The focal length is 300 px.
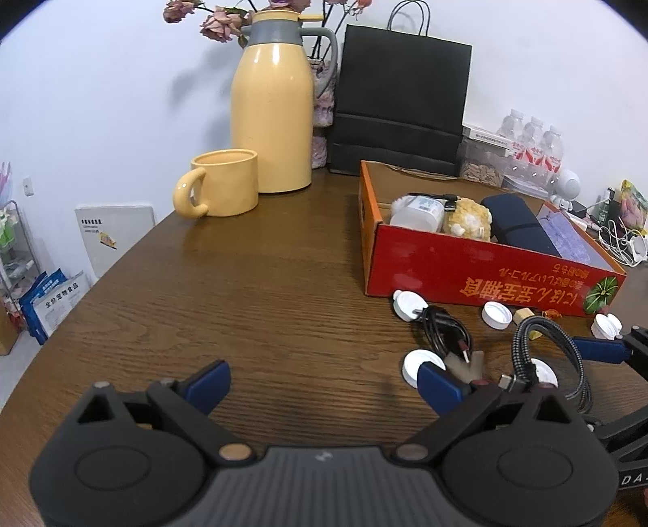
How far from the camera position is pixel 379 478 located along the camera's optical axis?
0.051 m

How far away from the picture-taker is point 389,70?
45.3 cm

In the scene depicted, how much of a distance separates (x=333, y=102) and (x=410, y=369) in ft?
1.770

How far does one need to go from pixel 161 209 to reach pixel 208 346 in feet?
2.570

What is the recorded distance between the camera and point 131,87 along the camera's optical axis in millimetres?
573

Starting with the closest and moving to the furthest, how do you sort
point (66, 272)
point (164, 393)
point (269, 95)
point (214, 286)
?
point (164, 393), point (214, 286), point (269, 95), point (66, 272)

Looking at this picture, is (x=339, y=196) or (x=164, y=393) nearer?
(x=164, y=393)

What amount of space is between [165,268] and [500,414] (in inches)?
12.27

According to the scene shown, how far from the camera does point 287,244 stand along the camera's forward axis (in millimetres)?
333

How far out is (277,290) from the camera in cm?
26.7

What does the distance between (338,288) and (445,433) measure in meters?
0.213

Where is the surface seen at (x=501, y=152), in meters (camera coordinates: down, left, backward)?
(-0.282, -0.355, -0.484)

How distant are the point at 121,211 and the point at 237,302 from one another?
2.846 ft

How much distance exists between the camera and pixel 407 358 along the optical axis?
20.3cm

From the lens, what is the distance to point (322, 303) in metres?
0.258

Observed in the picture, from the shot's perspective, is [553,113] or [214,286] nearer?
[214,286]

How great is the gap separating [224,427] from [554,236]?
0.419m

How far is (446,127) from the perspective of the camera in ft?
1.627

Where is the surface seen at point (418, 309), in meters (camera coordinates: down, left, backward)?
(0.014, -0.077, -0.239)

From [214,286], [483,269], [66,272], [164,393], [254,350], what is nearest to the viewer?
[164,393]

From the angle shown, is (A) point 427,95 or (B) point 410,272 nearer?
(B) point 410,272

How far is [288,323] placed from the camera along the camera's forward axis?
9.26 inches

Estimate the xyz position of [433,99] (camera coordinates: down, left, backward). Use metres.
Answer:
(-0.373, -0.210, -0.468)
